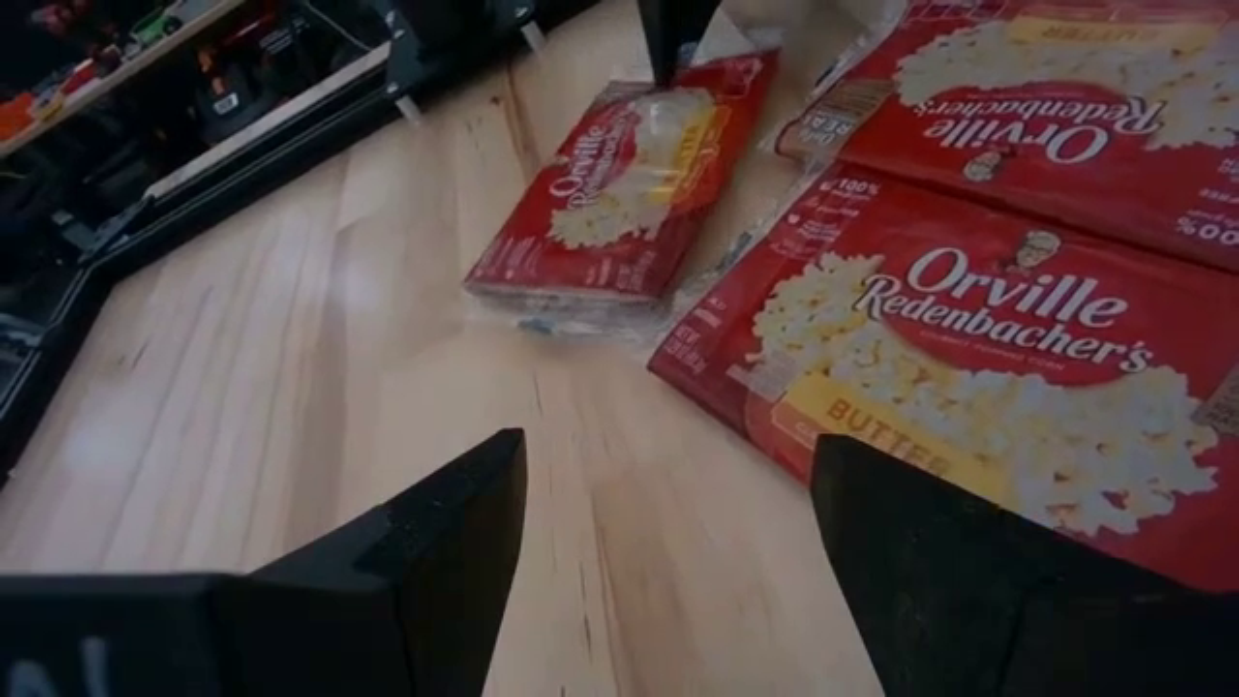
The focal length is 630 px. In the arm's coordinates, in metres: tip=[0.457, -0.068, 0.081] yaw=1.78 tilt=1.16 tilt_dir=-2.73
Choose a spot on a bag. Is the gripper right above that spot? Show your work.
Bag: pixel (1007, 359)
Spot straight below the gripper: (788, 620)
Error right in the image ~ 0.072 m
Error up in the image ~ 0.049 m
Image right, in the arm's axes = (cos(yaw), sin(yaw)) = (cos(1.78), sin(1.78)) = (-0.208, 0.978)
Image up, in the arm's axes = (-sin(yaw), cos(yaw)) = (-0.978, -0.208)
Move = error right * image right + error up * image up = 0.072 * (-0.208, 0.978) + 0.049 * (-0.978, -0.208) = (-0.063, 0.060) m
New position = tip + move = (0.457, -0.068) + (-0.063, 0.060) = (0.394, -0.008) m
Distance to move = sqrt((-0.063)**2 + 0.060**2) = 0.087 m
Lined up (within 0.02 m)? 0.087 >= 0.02, so no
